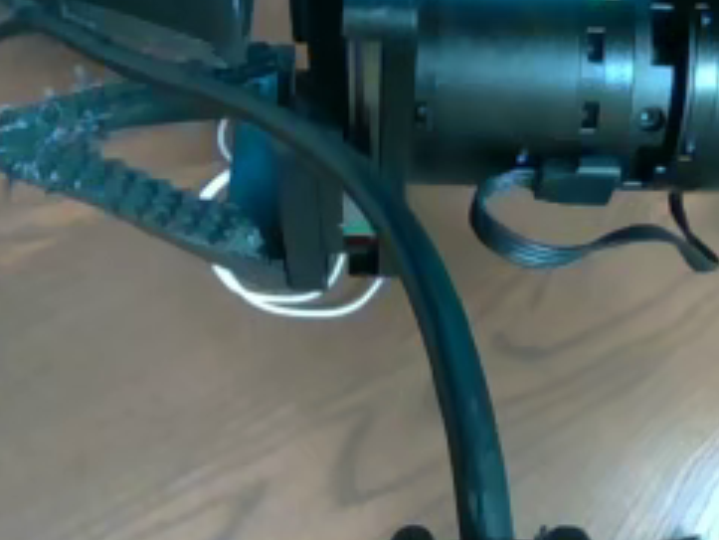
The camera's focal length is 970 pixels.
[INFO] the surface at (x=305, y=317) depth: 64 centimeters
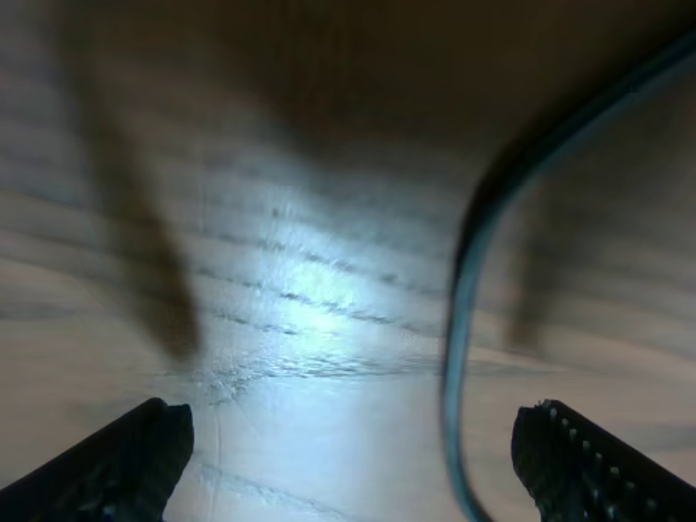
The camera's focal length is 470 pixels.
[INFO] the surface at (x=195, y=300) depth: 9 centimeters
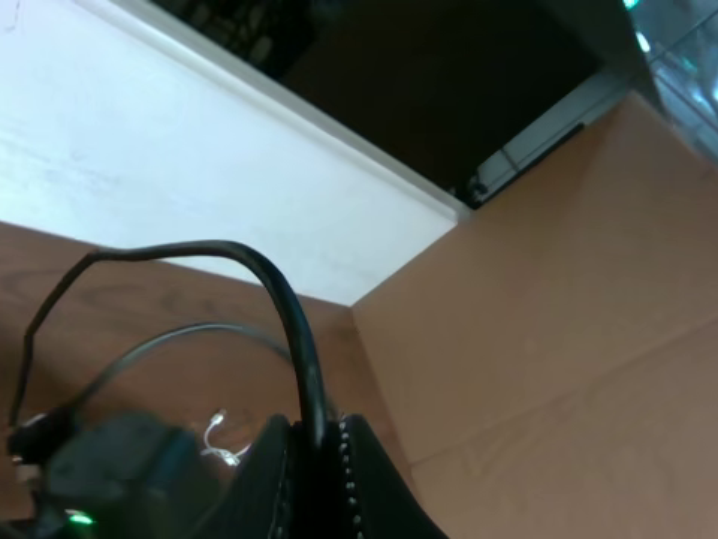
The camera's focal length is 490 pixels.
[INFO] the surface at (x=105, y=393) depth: 63 centimeters
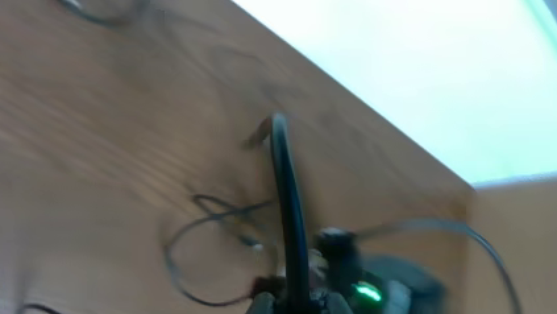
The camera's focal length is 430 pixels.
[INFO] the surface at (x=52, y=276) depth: 47 centimeters
